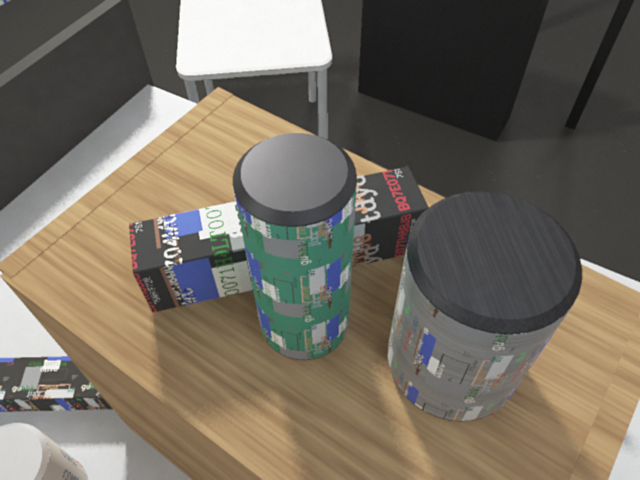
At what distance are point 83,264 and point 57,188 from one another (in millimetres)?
503

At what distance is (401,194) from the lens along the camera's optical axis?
0.348m

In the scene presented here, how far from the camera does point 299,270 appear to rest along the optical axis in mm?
253

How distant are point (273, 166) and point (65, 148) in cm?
71.7

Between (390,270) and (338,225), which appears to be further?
(390,270)

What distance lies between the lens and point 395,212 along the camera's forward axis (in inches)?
13.37

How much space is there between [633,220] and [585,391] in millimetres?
1751

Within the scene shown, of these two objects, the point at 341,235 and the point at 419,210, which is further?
the point at 419,210

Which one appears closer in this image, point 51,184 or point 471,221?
point 471,221

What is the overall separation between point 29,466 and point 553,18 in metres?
2.662

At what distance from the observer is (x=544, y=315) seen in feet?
0.740

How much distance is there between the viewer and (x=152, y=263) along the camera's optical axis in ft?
1.049

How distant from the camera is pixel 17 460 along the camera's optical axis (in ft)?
1.596

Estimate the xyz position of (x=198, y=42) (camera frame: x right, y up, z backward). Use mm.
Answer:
(-354, 576, -1666)

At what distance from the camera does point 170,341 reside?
1.119 ft

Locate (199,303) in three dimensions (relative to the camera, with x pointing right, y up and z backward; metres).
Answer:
(-0.075, -0.040, -0.356)

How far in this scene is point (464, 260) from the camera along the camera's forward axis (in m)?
0.240
